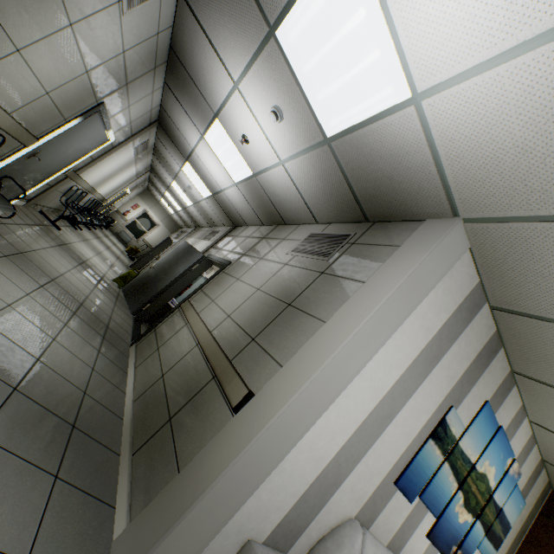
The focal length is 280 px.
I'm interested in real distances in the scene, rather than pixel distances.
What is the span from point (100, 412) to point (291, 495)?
6.16 ft

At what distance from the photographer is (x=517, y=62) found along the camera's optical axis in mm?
1395

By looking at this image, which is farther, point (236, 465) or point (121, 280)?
point (121, 280)

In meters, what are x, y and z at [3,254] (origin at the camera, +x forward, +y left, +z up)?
(3.31, 3.27, 0.26)

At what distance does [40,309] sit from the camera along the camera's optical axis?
10.1 feet

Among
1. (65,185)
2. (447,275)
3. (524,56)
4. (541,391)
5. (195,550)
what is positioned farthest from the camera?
(65,185)

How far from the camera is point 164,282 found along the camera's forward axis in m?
6.38

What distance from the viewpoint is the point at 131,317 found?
5953mm

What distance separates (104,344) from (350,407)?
132 inches

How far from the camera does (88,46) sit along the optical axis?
2779mm

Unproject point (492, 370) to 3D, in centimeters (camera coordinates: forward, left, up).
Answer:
(289, -224, -98)

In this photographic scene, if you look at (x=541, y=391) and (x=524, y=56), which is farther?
(x=541, y=391)

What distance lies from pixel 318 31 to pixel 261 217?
364cm

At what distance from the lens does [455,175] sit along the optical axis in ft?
6.63

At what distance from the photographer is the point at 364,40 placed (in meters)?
1.86

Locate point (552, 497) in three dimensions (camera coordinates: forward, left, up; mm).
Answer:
(4176, -4156, -3321)

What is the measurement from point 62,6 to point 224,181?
3.64 meters

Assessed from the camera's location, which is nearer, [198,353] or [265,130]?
[198,353]

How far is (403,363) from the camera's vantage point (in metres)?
2.24

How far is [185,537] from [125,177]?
1058 centimetres

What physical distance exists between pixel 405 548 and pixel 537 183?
337 centimetres

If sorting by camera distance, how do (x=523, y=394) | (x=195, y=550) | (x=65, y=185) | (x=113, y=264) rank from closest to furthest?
(x=195, y=550) → (x=523, y=394) → (x=65, y=185) → (x=113, y=264)

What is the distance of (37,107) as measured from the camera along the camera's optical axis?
3119 millimetres
